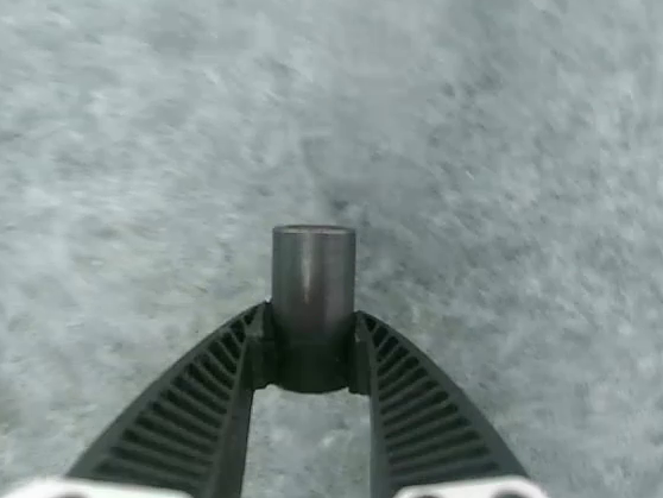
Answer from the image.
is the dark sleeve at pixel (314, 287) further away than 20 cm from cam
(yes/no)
No.
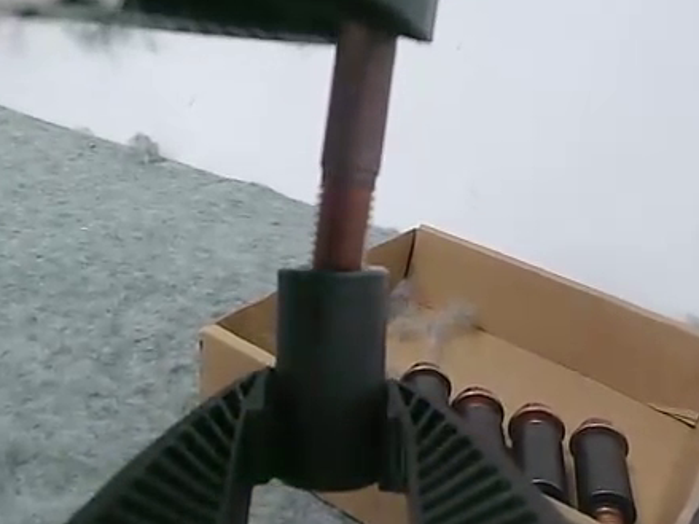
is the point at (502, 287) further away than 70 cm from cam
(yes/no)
No.
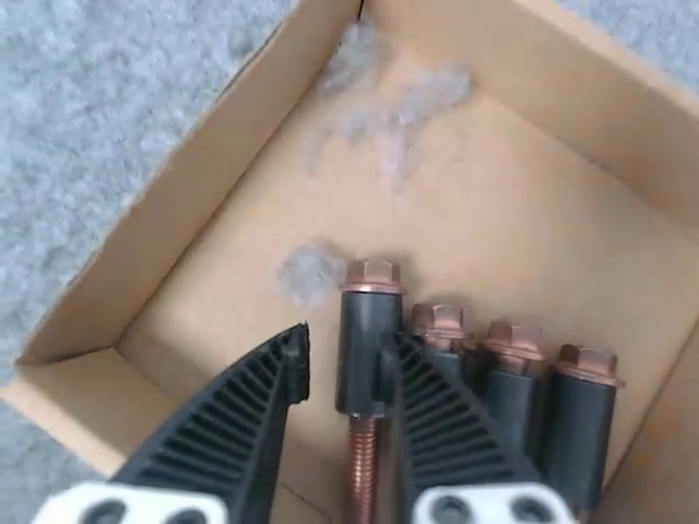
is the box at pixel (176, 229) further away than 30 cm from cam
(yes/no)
No.
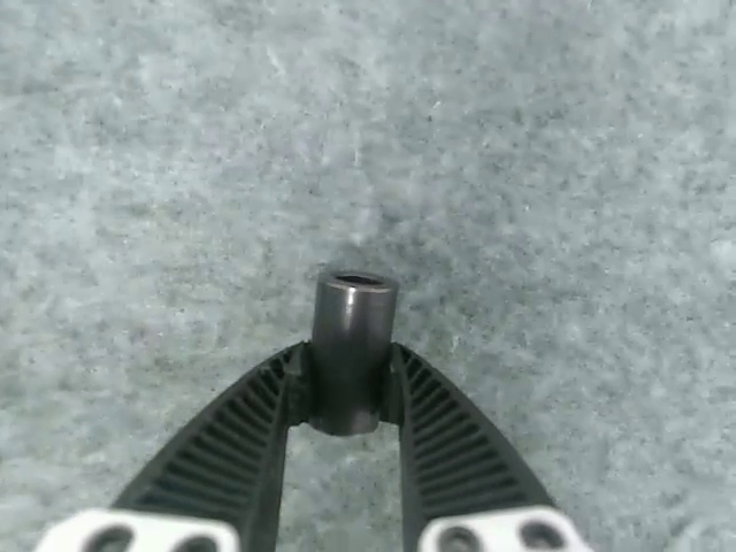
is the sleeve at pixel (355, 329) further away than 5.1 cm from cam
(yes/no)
Yes.
